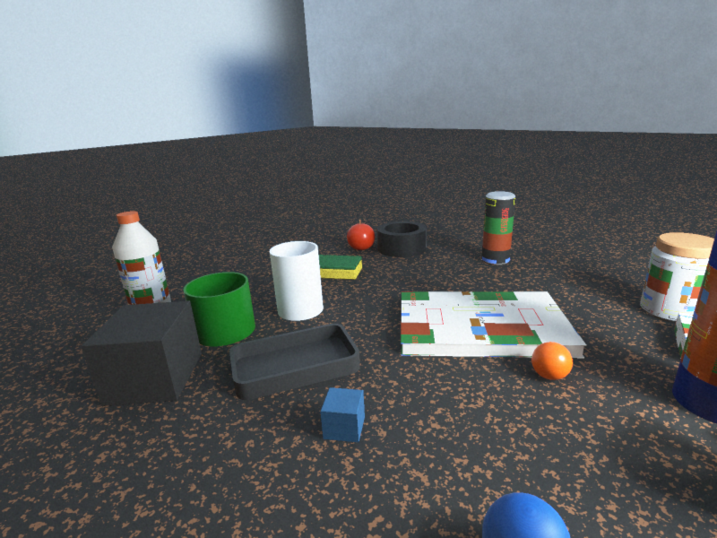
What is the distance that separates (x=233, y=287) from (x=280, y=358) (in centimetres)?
16.0

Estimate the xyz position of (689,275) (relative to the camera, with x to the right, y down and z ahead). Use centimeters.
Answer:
(43.7, 0.9, 55.7)

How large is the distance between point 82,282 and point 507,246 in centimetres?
83.5

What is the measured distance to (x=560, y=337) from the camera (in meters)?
0.535

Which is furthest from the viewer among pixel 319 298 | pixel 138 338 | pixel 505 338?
pixel 319 298

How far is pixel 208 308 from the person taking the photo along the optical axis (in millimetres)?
568

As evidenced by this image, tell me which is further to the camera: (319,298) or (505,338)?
(319,298)

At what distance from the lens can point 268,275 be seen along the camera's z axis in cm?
82.4

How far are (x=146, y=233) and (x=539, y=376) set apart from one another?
0.607m

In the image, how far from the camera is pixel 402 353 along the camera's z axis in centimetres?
54.9

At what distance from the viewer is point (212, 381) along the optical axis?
1.693 feet

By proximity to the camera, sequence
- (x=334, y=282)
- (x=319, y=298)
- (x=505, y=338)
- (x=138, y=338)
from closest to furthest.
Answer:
(x=138, y=338) → (x=505, y=338) → (x=319, y=298) → (x=334, y=282)

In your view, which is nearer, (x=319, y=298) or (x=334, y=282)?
(x=319, y=298)

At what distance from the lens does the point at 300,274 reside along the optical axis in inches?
24.52

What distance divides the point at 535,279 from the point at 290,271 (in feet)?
1.419

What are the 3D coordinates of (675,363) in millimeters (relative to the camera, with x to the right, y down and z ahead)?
(379, 113, 505)

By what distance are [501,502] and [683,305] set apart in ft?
1.502

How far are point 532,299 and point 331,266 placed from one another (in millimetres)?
350

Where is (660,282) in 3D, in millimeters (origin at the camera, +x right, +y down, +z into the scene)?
(418, 19, 585)

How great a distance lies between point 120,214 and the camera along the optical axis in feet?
2.157

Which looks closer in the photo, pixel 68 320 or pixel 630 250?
pixel 68 320

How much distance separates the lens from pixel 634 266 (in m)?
0.778

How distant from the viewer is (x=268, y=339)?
1.836 feet
